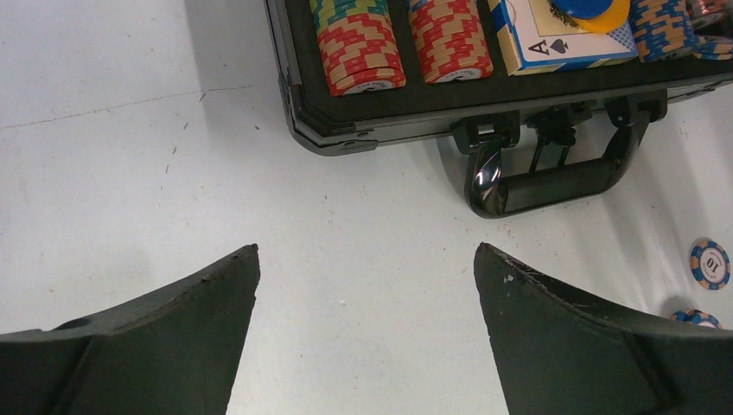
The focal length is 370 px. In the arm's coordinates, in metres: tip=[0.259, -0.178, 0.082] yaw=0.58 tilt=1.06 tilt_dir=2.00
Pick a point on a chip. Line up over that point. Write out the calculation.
Chip: pixel (709, 257)
Going straight down, the gripper lands at: (332, 261)
Offset right in the picture ≈ 0.313 m
Offset up in the picture ≈ 0.005 m
Picture right, in the arm's axes = (cos(yaw), sin(yaw)) = (cos(0.58), sin(0.58)) = (0.836, 0.548)
Picture up, in the arm's axes = (-sin(yaw), cos(yaw)) = (-0.548, 0.836)
Move = offset right * picture right + offset up * picture up = 0.313 * (0.836, 0.548) + 0.005 * (-0.548, 0.836) = (0.259, 0.176) m
New position = tip + move = (0.259, -0.178) + (0.259, 0.176) = (0.518, -0.002) m
Length of the move = sqrt(0.259^2 + 0.176^2) = 0.313 m
Lined up before moving (within 0.02 m)? 0.313 >= 0.02, so no
